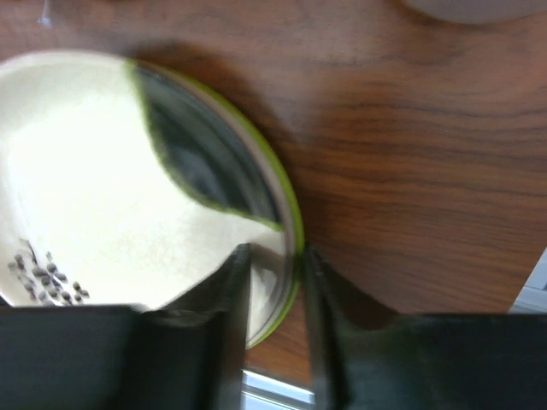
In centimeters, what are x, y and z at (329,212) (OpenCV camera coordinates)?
(2.2, 0.1, 14.9)

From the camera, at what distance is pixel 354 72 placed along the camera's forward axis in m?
0.126

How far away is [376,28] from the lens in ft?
0.389

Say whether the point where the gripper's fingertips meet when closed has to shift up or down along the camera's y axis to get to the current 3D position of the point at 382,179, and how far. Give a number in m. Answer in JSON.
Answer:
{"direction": "up", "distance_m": 0.030}

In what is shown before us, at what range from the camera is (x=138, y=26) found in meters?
0.136

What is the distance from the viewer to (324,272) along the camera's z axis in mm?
105

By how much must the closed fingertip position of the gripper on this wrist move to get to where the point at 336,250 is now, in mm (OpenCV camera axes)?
(27, 1, 7)

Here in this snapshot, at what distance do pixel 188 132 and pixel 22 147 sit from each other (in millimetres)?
78

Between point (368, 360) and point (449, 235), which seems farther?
point (449, 235)

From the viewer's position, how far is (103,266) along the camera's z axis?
0.166 metres

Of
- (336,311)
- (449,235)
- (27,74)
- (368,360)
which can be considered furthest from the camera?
(449,235)

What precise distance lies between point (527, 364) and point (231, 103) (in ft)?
0.429

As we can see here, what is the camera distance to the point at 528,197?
0.130 meters

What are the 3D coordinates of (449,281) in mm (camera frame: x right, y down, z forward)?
(76, 32, 151)

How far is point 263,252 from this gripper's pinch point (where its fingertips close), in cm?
1.1

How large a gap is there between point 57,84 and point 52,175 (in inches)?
1.79

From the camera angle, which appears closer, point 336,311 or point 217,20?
point 336,311

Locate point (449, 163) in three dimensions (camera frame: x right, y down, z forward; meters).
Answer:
(0.066, -0.018, 0.131)

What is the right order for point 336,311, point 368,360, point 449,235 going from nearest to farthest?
1. point 368,360
2. point 336,311
3. point 449,235

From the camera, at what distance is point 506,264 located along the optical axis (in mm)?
142

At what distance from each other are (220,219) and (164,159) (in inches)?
1.30

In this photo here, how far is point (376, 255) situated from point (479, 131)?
2.57 inches

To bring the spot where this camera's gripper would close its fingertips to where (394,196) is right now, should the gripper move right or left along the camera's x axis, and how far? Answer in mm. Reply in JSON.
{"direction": "right", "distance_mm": 49}

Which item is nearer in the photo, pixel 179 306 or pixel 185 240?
pixel 179 306

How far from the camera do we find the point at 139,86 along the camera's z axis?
0.119 meters

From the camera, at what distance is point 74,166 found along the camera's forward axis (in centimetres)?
14.5

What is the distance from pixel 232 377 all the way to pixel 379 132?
0.101 metres
